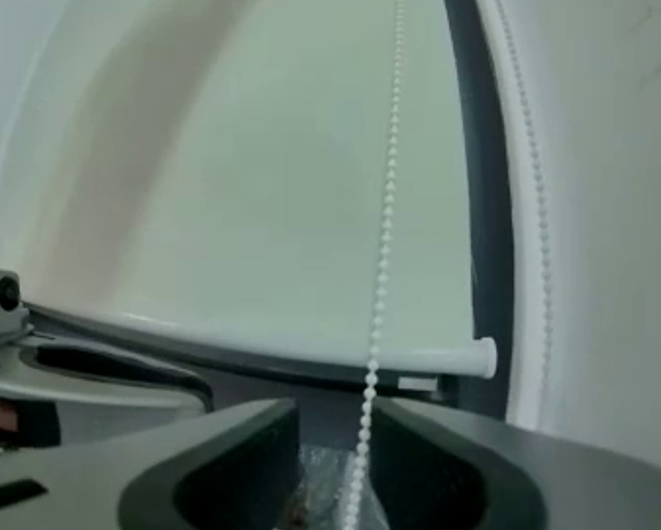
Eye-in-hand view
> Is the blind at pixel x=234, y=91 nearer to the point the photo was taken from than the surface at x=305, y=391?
yes
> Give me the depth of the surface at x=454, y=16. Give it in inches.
8.4
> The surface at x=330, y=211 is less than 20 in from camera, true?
yes
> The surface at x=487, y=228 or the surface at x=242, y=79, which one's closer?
surface at x=487, y=228
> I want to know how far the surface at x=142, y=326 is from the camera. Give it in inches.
9.0
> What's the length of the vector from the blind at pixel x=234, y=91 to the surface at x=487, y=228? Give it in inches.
9.4
